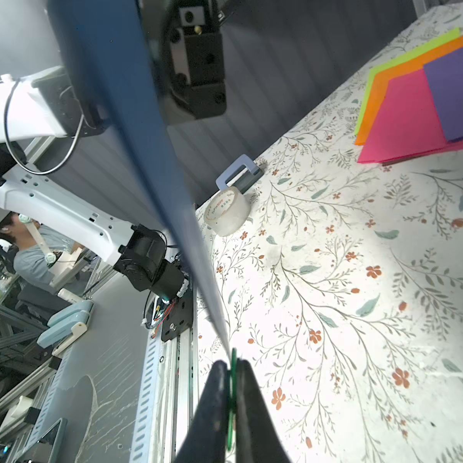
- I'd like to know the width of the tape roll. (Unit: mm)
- 90 mm
